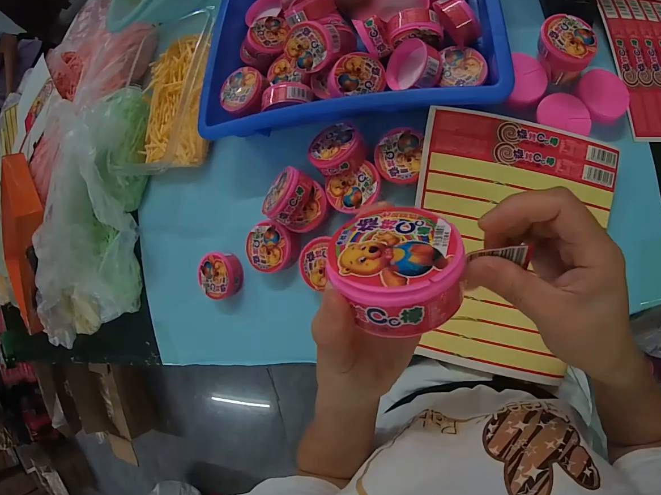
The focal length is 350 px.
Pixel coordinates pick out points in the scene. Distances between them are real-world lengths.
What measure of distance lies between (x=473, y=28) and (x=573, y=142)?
0.169 metres

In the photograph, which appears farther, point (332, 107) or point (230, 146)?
point (230, 146)

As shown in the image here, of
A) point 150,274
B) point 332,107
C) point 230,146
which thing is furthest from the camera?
point 150,274

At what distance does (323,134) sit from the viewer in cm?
39.4

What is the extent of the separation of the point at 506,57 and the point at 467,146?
0.340 ft

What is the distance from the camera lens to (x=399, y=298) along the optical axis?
135 mm

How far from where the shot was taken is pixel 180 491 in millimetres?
1367

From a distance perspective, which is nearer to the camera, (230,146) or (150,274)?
(230,146)

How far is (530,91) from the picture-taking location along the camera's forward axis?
315mm

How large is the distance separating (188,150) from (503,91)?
42.0 cm

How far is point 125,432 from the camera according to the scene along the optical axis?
4.796 feet

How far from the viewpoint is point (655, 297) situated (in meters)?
0.264

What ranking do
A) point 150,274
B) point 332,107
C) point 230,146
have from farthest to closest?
point 150,274 → point 230,146 → point 332,107

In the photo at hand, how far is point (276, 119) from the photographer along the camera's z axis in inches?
15.19

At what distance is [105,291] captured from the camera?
53.7 centimetres

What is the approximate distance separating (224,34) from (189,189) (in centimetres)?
23.4

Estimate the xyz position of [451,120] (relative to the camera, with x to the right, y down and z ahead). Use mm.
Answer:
(116, -130, 316)

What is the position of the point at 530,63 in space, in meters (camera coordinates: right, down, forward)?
(0.215, -0.219, 0.309)

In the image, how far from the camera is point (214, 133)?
40.9 centimetres

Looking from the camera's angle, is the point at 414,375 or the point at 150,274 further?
the point at 150,274

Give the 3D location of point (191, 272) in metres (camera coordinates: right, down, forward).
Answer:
(-0.217, 0.036, 0.508)

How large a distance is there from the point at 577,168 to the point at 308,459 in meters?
0.419

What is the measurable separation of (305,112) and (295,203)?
0.104 m
